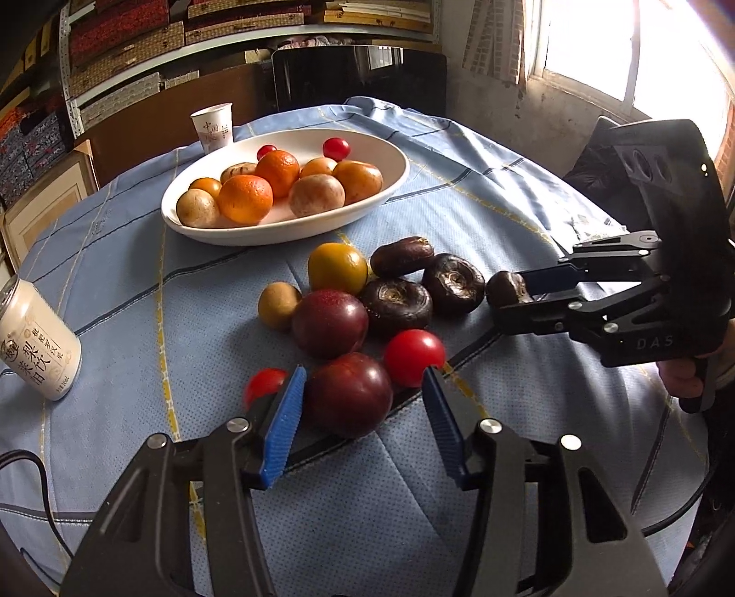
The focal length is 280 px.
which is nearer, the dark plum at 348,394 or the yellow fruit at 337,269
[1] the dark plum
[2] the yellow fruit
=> 1
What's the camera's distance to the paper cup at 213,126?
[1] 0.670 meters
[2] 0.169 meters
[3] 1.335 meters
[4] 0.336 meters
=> 4
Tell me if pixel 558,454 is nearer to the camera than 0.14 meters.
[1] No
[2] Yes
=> 2
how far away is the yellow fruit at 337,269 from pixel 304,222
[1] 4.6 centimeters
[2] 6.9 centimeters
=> 1
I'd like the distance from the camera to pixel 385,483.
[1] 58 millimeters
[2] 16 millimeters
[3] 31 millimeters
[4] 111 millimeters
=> 4
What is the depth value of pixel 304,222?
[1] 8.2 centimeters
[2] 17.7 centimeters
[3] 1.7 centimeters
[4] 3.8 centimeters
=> 2
